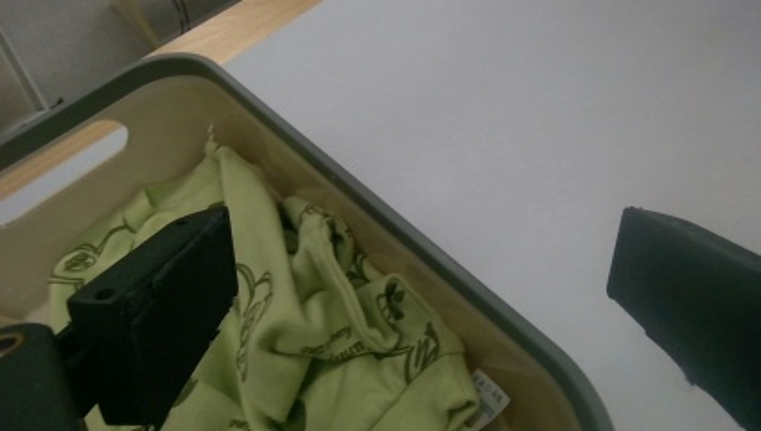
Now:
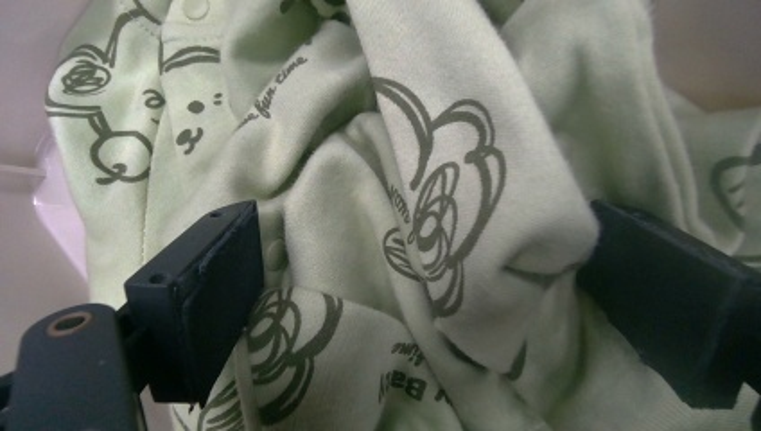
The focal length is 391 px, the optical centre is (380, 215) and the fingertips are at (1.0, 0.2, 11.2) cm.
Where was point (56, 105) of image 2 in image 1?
[56, 277]
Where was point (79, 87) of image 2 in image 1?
[74, 267]
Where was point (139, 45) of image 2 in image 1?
[119, 244]
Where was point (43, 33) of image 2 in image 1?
[63, 237]
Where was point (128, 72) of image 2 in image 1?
[107, 259]
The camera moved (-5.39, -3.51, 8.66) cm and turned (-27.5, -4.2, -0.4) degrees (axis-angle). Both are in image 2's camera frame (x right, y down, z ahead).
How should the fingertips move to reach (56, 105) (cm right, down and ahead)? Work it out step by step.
In image 1: (56, 277)
Lens distortion: small
Without the rotation = (56, 277) rotated by (27.5, 4.2, 0.4) degrees = (90, 84)
Shift in x = 90 − 56 = 34 px
Pixels from centre = 90 − 380 = -290 px
Depth = (focal length × move right − pixels from centre × move ahead) ÷ shift = (391 × (-5.39) − (-290) × 8.66) ÷ 34 = (-2107.49 − (-2511.4)) ÷ 34 = 403.91 ÷ 34 = 11.9 cm
Right of the camera = (x − centre x) × depth ÷ focal length = (56 − 380) × 11.9 ÷ 391 = -9.9 cm
Down from the camera = (y − centre y) × depth ÷ focal length = (105 − 215) × 11.9 ÷ 391 = -3.3 cm
From the fingertips = (right, down, depth) − fingertips = (-9.9, -3.3, 11.9) − (1.0, 0.2, 11.2) = (-10.9, -3.5, 0.7) cm
Between the fingers? no
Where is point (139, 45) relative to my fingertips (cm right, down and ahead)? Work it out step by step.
In image 1: (119, 244)
Lens distortion: small
Without the rotation = (119, 244) rotated by (27.5, 4.2, 0.4) degrees = (140, 48)
Shift in y = 48 − 45 = 3 px, too small to triangulate
Estimated depth ≈ 13.7 cm
Right of the camera ≈ -8.6 cm
Down from the camera ≈ -6.0 cm
From the fingertips = (right, down, depth) − fingertips = (-8.6, -6.0, 13.7) − (1.0, 0.2, 11.2) = (-9.6, -6.2, 2.5) cm
Between the fingers? no
